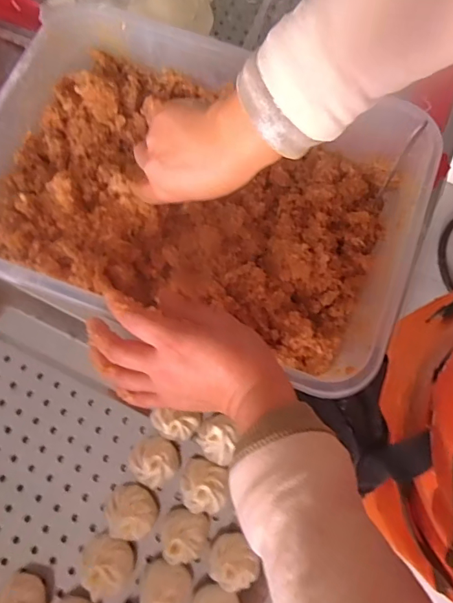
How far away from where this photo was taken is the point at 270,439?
0.908 feet

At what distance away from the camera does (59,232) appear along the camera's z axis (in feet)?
1.370

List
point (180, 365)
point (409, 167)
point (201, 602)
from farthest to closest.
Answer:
point (409, 167), point (201, 602), point (180, 365)

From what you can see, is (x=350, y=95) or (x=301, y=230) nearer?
(x=350, y=95)

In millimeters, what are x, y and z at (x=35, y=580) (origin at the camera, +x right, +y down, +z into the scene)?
(-147, 214, 368)

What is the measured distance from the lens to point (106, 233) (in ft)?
1.347

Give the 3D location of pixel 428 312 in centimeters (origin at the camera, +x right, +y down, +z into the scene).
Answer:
(27.5, 1.3, 62.3)

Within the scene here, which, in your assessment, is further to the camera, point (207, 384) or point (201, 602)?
point (201, 602)

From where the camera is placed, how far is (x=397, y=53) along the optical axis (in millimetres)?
234

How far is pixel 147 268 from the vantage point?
43.4cm

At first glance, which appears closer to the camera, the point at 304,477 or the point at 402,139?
the point at 304,477

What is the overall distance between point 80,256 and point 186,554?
0.251 meters

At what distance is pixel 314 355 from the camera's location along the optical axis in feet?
1.384

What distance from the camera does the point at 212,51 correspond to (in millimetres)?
415

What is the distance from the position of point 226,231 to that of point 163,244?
0.062m

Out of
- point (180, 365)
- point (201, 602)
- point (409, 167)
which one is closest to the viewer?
point (180, 365)

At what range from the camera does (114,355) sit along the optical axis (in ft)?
1.088

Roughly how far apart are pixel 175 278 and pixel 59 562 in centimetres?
25.2

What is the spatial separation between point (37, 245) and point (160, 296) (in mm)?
139

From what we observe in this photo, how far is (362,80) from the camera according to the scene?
0.809 ft

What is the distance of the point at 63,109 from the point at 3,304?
7.78 inches

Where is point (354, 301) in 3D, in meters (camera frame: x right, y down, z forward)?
(0.123, -0.001, 0.439)

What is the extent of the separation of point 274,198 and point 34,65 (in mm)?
258
